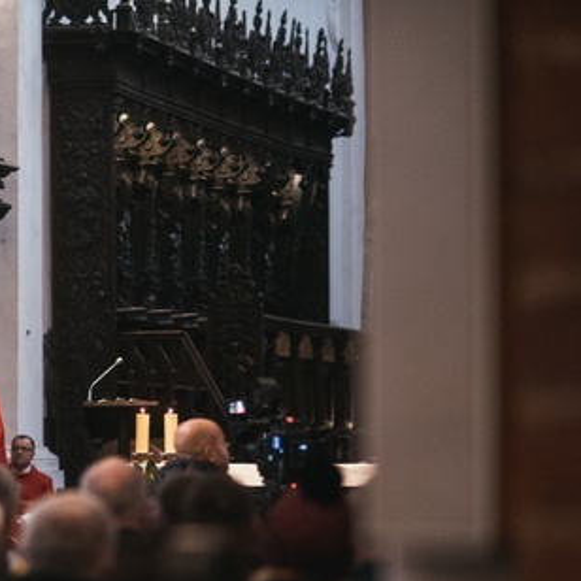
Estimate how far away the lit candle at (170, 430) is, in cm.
2627.8
